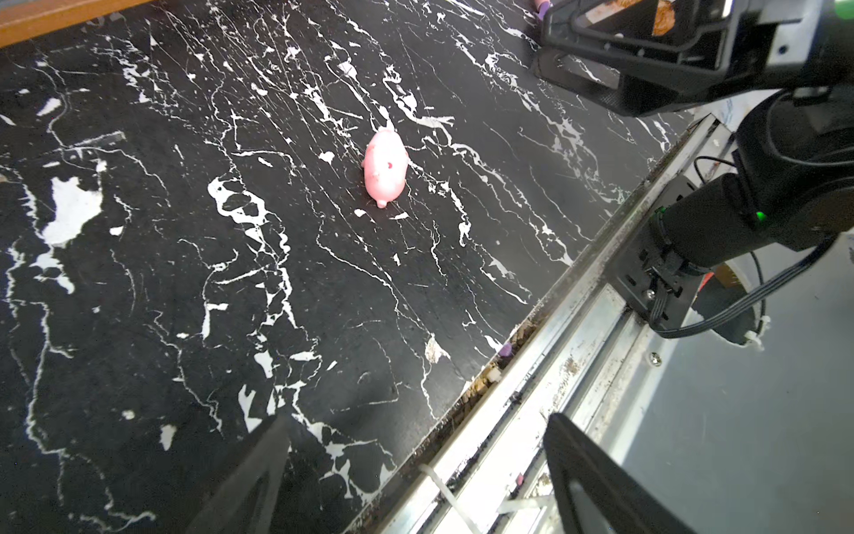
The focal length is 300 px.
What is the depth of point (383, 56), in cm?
29.4
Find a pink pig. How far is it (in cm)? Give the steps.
Position in the image: (387, 158)
Opposite edges: (362, 163), (405, 171)
Size in the image = √((405 − 362)² + (171 − 163)²) = 44 px
Actual size ≈ 3.1 cm
Depth = focal length × actual size ÷ size in the image = 300 × 3.1 ÷ 44 = 21.1 cm
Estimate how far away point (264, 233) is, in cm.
19.3
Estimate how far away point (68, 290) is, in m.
0.15
